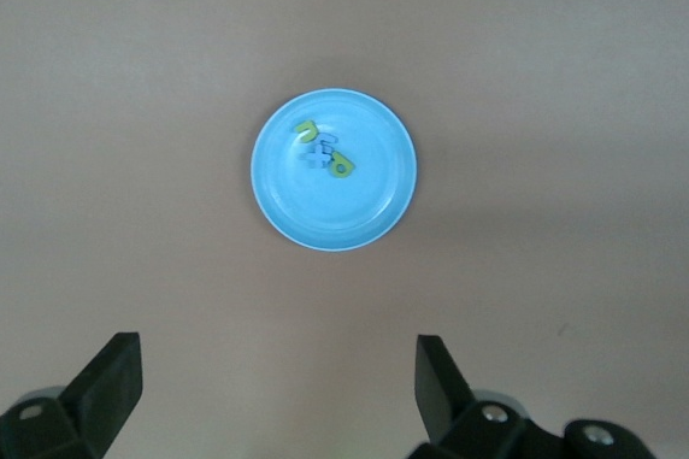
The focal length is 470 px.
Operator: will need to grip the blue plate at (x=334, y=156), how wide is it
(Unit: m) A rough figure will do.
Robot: About 0.20 meters, judging by the image.
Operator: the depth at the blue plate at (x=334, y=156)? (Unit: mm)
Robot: Roughly 577 millimeters from the viewpoint.
